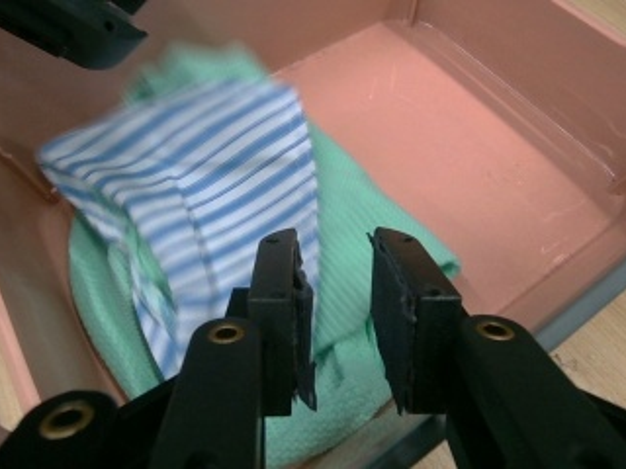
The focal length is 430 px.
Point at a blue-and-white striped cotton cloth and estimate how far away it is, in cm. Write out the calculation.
Location: (184, 174)
Edges: (123, 251), (310, 141)
Span in pixels = √((310 - 123)² + (251 - 141)²) = 217 px
Real span ≈ 9.0 cm
Distance = focal length × real span / span in pixels = 430 × 9.0 / 217 = 17.8 cm
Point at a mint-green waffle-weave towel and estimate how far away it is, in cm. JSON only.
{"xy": [357, 210], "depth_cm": 17.6}
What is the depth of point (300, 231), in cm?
17.1
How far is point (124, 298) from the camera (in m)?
0.175
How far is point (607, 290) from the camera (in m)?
0.095
